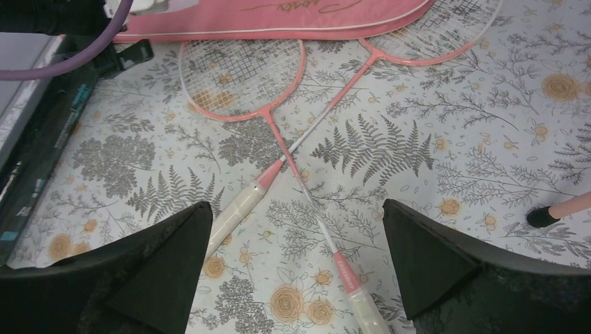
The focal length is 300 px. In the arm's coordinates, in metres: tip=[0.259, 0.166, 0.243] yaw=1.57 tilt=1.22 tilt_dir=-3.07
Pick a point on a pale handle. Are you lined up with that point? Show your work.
Pale handle: pixel (251, 195)
Where the gripper would land if lowered straight down: (339, 247)
Error right in the picture ≈ -0.108 m
Error up in the picture ≈ 0.067 m
Picture right, in the arm's axes = (cos(yaw), sin(yaw)) = (cos(1.57), sin(1.57)) = (0.001, 1.000)
Picture up, in the arm's axes = (-sin(yaw), cos(yaw)) = (-1.000, 0.001)
Move = error right * picture right + error up * picture up = -0.108 * (0.001, 1.000) + 0.067 * (-1.000, 0.001) = (-0.067, -0.108) m
Goal = tip + move = (0.259, 0.166) + (-0.067, -0.108) = (0.192, 0.058) m
Length of the move = sqrt((-0.067)^2 + (-0.108)^2) = 0.127 m
Lined up (within 0.02 m)? 0.127 >= 0.02, so no
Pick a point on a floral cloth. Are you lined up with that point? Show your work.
Floral cloth: pixel (481, 117)
Where the gripper would land if lowered straight down: (339, 247)
Error right in the picture ≈ 0.189 m
Error up in the picture ≈ 0.156 m
Picture right, in the arm's axes = (cos(yaw), sin(yaw)) = (cos(1.57), sin(1.57)) = (0.001, 1.000)
Picture up, in the arm's axes = (-sin(yaw), cos(yaw)) = (-1.000, 0.001)
Move = error right * picture right + error up * picture up = 0.189 * (0.001, 1.000) + 0.156 * (-1.000, 0.001) = (-0.156, 0.189) m
Goal = tip + move = (0.259, 0.166) + (-0.156, 0.189) = (0.103, 0.355) m
Length of the move = sqrt((-0.156)^2 + 0.189^2) = 0.245 m
Lined up (within 0.02 m)? 0.245 >= 0.02, so no
